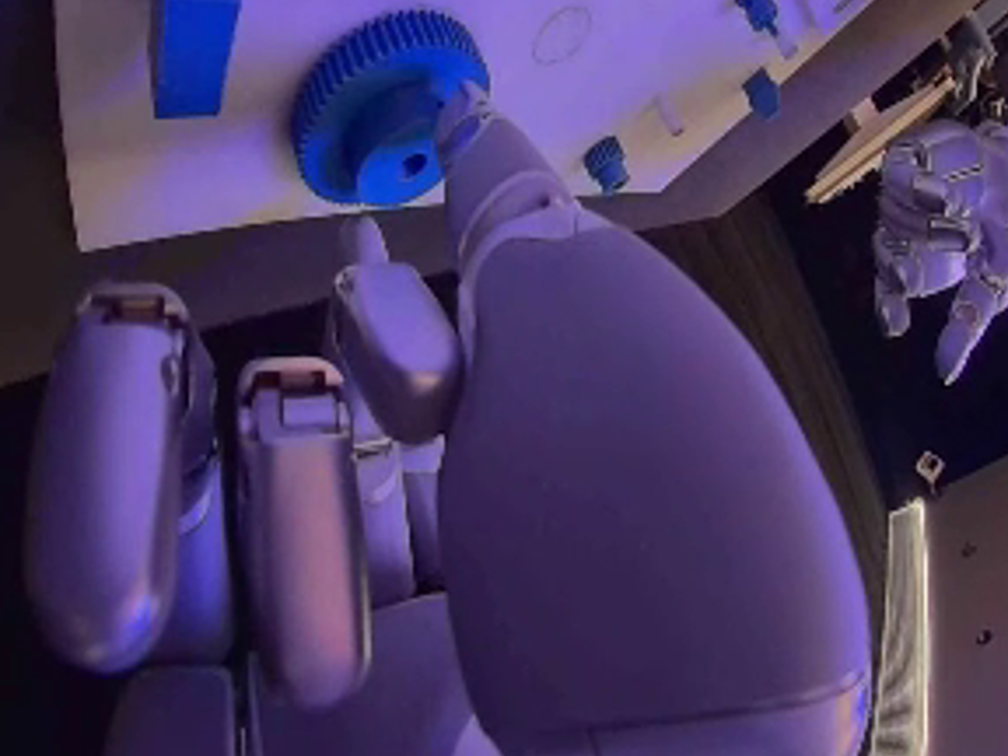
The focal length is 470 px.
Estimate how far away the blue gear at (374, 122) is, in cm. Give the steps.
Real span ≈ 5.5 cm
Edge pixels: (335, 201), (431, 10)
Apparent span = sqrt((431 - 335)^2 + (201 - 10)^2) = 214 px
Depth = focal length * real span / apparent span = 470 * 5.5 / 214 = 12.1 cm
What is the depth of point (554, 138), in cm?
21.4
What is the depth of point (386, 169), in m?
0.128
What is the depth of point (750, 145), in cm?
41.7
